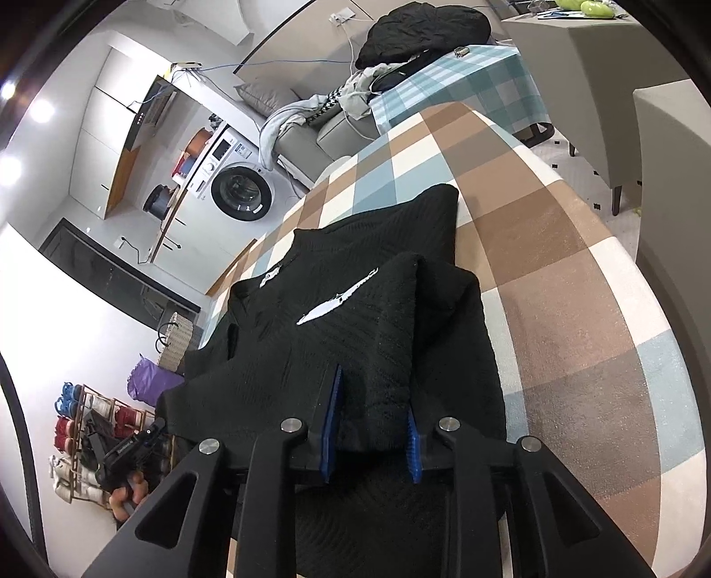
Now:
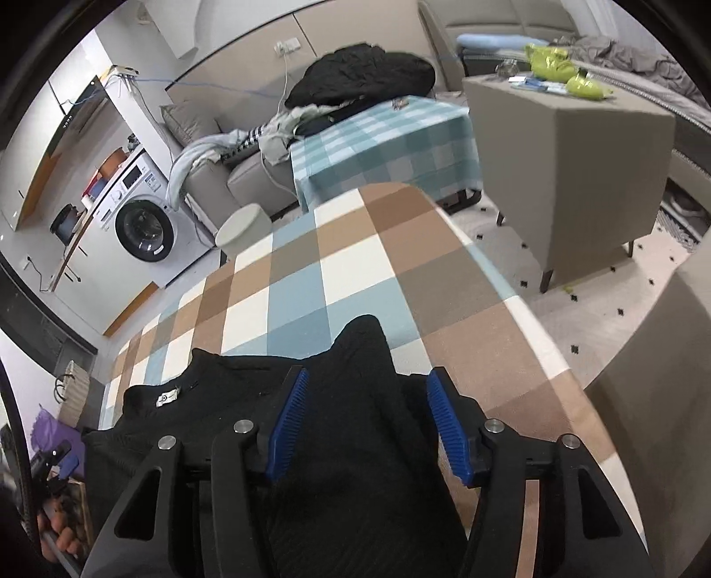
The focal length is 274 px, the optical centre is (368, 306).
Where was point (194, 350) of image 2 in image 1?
[297, 232]
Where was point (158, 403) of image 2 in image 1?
[262, 283]
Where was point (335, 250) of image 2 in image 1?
[402, 149]
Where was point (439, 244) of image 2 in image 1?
[472, 129]
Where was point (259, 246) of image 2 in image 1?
[347, 163]
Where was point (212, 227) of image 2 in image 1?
[308, 182]
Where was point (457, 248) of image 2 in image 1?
[484, 129]
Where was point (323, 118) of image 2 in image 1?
[394, 73]
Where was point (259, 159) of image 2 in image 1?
[343, 117]
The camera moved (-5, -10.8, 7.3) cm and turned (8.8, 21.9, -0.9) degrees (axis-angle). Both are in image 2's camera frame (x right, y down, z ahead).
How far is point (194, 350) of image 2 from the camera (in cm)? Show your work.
Same point in image 1: (297, 232)
Lens distortion: too large to triangulate
Estimated depth ≈ 27.4 cm
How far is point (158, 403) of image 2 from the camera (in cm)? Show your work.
Same point in image 1: (262, 283)
Lens distortion: too large to triangulate
Estimated depth ≈ 25.5 cm
